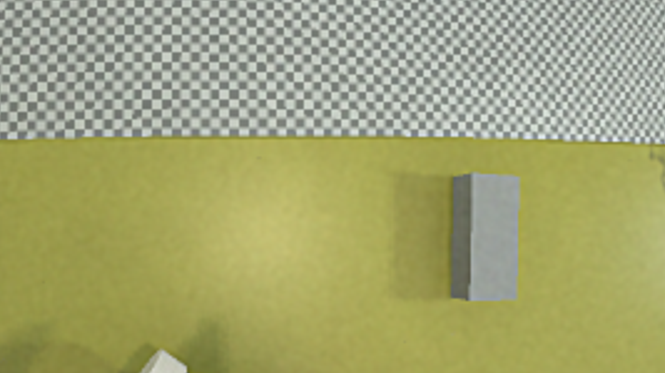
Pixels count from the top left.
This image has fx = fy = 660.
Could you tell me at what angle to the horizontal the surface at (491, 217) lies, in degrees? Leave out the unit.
0
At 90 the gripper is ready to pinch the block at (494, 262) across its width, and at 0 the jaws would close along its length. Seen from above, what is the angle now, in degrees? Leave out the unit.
87
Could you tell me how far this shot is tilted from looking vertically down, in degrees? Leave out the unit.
16
